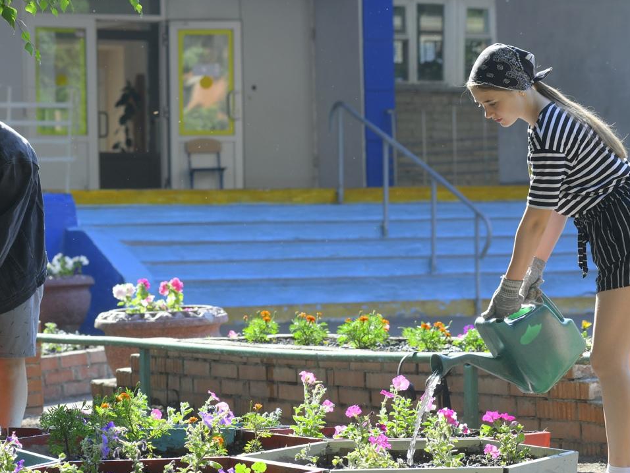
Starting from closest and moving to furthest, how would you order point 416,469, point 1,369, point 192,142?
point 416,469, point 1,369, point 192,142

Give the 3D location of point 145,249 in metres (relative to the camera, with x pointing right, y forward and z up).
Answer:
(-1.68, 24.92, -0.12)

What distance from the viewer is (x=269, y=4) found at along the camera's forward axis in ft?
115

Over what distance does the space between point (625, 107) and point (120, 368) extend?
15753mm

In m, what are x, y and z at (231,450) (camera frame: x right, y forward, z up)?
(-0.31, 9.29, -0.79)

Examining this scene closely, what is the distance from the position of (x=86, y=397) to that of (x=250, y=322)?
271 centimetres

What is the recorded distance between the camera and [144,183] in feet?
115

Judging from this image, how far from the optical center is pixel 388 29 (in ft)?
114

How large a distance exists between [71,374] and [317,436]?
22.4 feet

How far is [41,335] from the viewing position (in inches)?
550

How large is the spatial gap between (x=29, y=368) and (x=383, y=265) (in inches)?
417

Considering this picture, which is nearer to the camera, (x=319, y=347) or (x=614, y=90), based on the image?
(x=319, y=347)

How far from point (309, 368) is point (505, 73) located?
146 inches

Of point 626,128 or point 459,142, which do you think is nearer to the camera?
point 626,128

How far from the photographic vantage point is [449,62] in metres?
41.2

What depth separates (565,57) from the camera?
1224 inches

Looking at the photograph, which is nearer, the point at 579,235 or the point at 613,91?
the point at 579,235

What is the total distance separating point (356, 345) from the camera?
12.2m

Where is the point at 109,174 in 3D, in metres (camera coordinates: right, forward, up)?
(-2.84, 34.82, 0.86)

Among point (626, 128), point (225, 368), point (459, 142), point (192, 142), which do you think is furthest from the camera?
point (459, 142)

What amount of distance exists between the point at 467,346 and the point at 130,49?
24.1m

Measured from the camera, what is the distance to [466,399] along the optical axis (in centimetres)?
1034

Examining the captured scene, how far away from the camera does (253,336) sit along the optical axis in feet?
42.9
